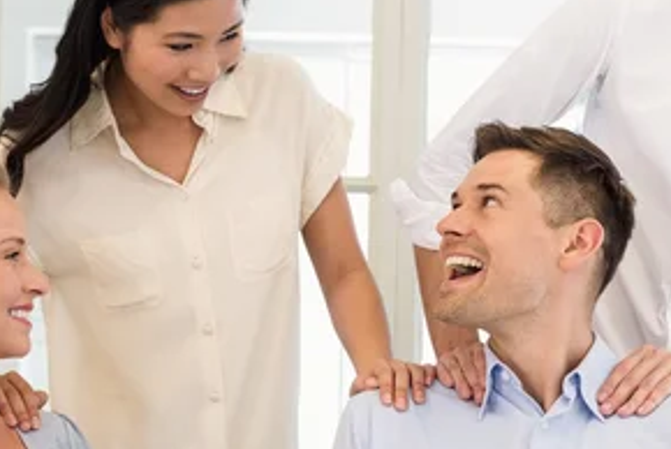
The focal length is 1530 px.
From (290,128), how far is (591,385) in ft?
2.07

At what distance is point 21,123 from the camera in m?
2.26

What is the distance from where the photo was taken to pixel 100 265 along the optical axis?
2.25m

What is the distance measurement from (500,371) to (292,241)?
43 centimetres

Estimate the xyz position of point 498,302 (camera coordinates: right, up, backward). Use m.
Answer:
(0.22, -0.10, -2.02)

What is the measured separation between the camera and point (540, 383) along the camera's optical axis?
2063mm

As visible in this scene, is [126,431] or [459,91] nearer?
[126,431]

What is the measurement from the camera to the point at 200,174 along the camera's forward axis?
2282 millimetres

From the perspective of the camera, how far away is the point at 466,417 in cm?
205

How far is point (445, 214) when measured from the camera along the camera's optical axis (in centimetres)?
229

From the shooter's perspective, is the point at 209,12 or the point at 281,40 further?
the point at 281,40

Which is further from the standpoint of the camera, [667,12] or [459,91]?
[459,91]

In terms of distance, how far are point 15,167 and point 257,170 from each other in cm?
36

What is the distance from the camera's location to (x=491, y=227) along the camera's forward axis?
2047mm

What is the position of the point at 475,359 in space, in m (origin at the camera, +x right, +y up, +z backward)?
(0.19, -0.18, -2.06)

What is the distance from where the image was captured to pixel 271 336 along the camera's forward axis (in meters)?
2.30

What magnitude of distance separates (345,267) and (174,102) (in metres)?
0.38

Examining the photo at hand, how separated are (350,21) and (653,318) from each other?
787 mm

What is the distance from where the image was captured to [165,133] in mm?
2293

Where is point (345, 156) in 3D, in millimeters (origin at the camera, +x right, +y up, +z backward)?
(16, 106, -2370)

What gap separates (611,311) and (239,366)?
584 mm
